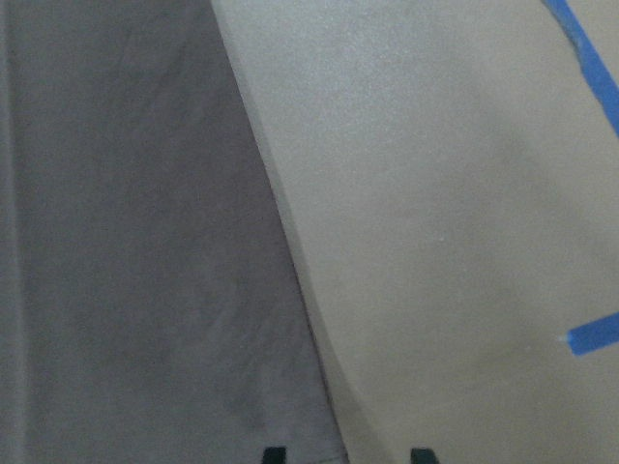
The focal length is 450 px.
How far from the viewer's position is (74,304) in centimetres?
20.7

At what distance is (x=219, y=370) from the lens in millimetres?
191

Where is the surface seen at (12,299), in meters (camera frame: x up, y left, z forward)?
(-0.033, 0.142, 0.212)

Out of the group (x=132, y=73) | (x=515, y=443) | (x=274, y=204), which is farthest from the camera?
(x=132, y=73)

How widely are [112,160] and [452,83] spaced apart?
16.4cm

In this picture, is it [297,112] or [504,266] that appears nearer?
[504,266]

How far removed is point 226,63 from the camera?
221 mm

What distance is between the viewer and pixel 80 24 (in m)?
0.238

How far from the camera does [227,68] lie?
0.722ft

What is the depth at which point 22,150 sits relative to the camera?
227mm

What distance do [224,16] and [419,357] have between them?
0.187 meters

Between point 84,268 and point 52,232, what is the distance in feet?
0.084

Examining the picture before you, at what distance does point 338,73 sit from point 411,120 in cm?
4.2

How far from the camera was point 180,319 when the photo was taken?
0.198 metres

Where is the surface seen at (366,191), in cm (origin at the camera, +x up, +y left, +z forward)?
(1.7, -2.4, 19.7)

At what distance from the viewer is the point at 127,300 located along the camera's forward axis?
0.204m

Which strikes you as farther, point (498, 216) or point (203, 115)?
point (203, 115)

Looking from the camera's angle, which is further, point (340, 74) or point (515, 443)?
point (340, 74)

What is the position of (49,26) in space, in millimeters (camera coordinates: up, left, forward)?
(110, 141, 241)

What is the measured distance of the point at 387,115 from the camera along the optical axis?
0.662ft

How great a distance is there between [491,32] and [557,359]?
14.3 cm

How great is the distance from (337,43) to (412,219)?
9.3cm

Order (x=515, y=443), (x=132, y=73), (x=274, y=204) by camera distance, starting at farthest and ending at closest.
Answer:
1. (x=132, y=73)
2. (x=274, y=204)
3. (x=515, y=443)
